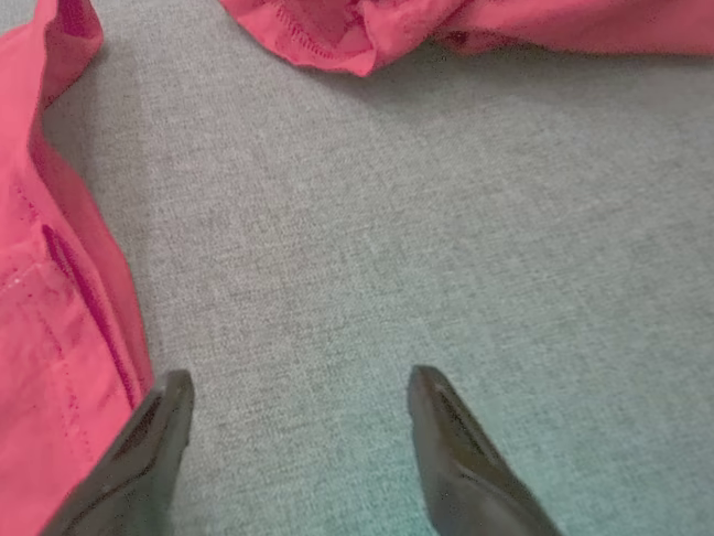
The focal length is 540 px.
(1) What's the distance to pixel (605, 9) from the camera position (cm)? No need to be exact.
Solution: Around 19 centimetres.
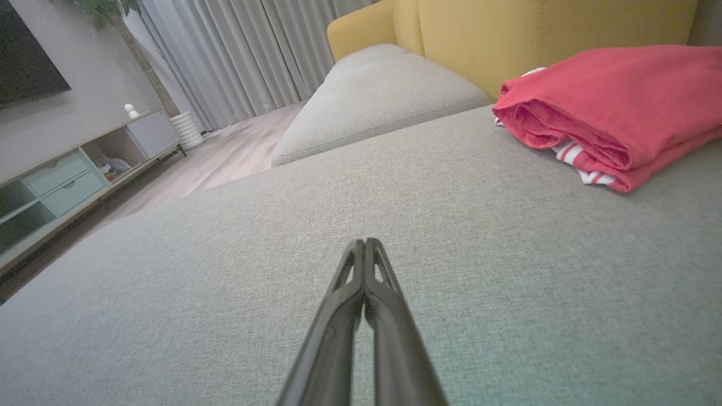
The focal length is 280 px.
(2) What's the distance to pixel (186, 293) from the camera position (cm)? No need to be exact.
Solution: Around 24 centimetres.
